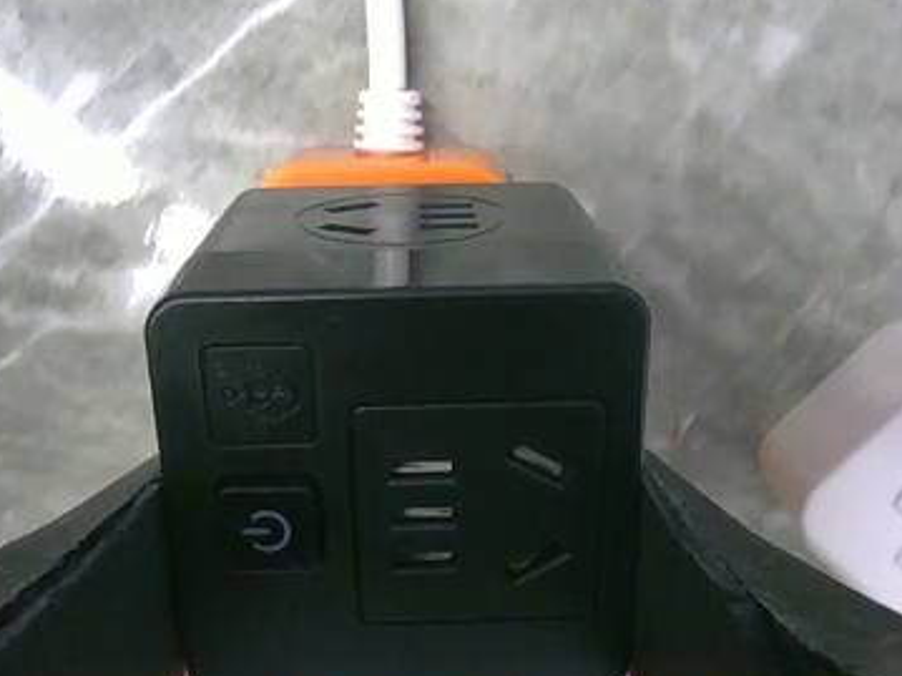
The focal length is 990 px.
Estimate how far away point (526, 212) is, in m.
0.147
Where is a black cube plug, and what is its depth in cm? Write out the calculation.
Position in the image: (400, 375)
Opposite edges: (161, 450), (638, 440)
Size in the image = √((638 - 161)² + (450 - 440)²) = 477 px
Physical size ≈ 5.8 cm
Depth = focal length × physical size / size in the image = 990 × 5.8 / 477 = 12.0 cm
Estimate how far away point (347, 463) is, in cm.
12.0
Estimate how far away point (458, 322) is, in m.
0.114
